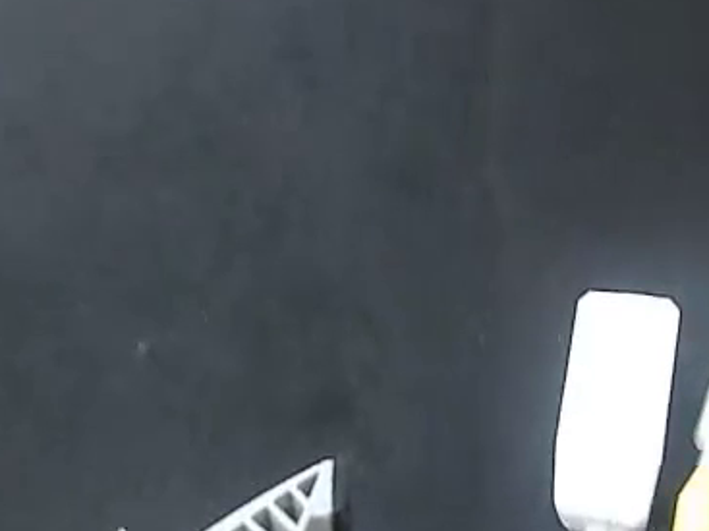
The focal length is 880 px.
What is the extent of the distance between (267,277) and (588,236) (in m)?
0.083

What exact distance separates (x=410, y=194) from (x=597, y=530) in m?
0.104

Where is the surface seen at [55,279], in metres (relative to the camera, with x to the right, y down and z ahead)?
(-0.083, 0.004, 0.249)

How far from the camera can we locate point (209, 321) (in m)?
0.231

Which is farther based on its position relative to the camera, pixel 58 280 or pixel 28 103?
pixel 28 103

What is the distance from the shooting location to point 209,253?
24.1 centimetres

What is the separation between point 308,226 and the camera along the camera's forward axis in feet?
0.776

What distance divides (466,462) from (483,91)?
102 millimetres

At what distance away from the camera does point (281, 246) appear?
0.236 meters

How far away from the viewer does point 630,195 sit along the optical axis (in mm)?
218

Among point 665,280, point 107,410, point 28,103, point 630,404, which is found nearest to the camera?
point 630,404

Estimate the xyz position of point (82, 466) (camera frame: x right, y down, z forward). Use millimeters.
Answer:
(-69, 51, 222)

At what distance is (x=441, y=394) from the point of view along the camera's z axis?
0.682 feet

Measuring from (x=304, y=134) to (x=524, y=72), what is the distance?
0.063m

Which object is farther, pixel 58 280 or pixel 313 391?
pixel 58 280

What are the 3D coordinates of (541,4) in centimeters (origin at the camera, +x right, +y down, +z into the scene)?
(5.2, -7.2, 25.0)

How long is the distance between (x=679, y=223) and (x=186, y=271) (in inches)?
5.03

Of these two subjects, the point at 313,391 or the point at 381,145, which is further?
the point at 381,145

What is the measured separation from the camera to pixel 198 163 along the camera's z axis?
255 mm

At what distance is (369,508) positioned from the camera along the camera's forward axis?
20.0cm

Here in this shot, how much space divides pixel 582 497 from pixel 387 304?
76 mm

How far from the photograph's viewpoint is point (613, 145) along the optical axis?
0.225m

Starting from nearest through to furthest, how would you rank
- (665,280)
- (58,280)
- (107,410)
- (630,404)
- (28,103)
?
(630,404) < (665,280) < (107,410) < (58,280) < (28,103)
